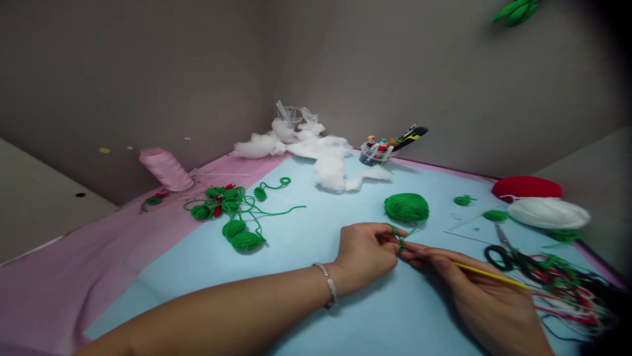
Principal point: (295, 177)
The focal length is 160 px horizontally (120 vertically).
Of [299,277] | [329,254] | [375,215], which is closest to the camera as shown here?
[299,277]

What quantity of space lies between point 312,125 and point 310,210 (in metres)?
0.35

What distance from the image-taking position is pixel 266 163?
1.453ft

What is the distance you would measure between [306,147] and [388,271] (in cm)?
38.1

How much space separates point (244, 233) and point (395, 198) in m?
0.27

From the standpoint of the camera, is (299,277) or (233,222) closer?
(299,277)

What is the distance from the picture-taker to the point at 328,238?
0.26m

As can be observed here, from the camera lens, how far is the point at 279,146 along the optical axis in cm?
44.9

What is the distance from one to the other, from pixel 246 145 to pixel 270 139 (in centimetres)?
6.8

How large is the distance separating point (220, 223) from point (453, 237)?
1.375 feet

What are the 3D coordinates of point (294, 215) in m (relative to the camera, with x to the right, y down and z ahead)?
(-0.002, 0.094, 0.292)

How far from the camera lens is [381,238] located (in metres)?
0.24

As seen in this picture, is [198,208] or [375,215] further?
[375,215]

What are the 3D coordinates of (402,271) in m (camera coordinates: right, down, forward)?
(0.151, 0.175, 0.220)

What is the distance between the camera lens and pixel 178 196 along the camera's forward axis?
1.051ft

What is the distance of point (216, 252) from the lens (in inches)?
8.87

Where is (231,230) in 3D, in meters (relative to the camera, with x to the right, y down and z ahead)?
(-0.099, 0.106, 0.237)

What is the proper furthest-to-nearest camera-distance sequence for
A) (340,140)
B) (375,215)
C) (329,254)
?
(340,140), (375,215), (329,254)

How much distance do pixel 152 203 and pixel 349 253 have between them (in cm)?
36.5

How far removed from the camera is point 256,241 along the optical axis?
23.0cm

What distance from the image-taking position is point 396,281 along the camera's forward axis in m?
0.21

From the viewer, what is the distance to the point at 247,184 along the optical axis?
1.169ft

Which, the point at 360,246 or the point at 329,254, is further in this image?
the point at 329,254
